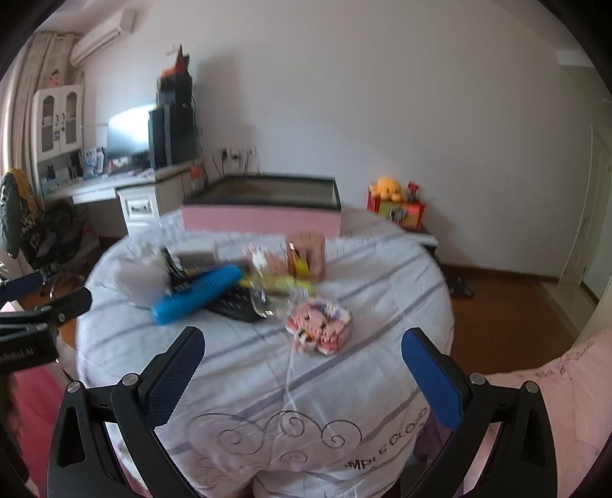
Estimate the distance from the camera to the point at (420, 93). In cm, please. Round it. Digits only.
104
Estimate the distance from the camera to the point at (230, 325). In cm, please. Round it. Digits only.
21
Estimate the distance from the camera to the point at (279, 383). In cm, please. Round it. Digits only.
16
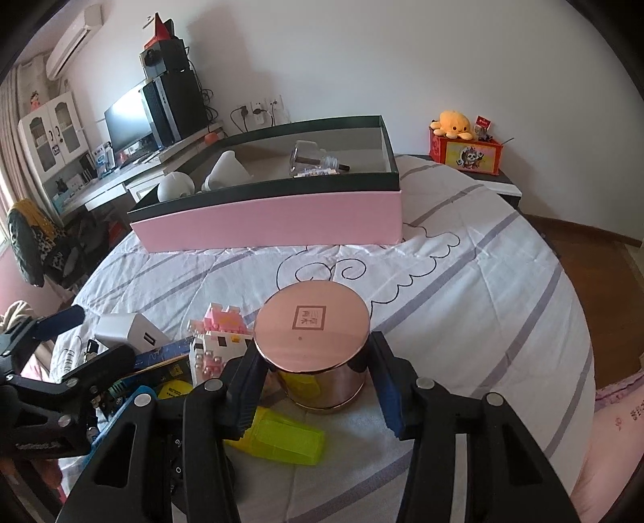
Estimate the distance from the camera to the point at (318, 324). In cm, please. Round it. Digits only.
9
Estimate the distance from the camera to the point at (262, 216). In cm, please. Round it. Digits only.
19
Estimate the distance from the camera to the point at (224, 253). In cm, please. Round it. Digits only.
21
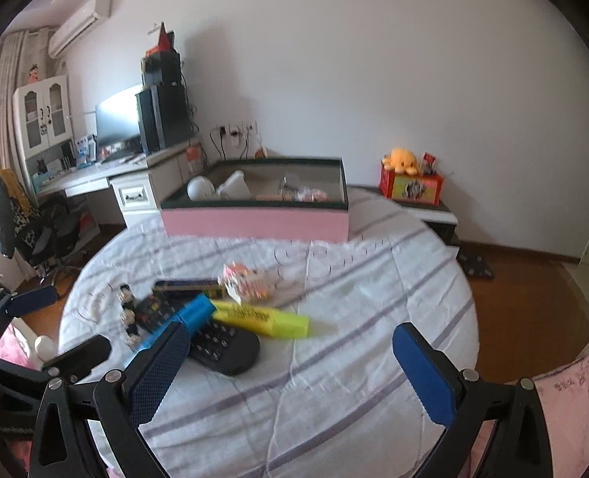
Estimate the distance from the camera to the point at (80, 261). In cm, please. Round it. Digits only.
143
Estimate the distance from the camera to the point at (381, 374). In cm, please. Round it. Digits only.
15
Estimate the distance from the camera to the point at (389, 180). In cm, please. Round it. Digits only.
115
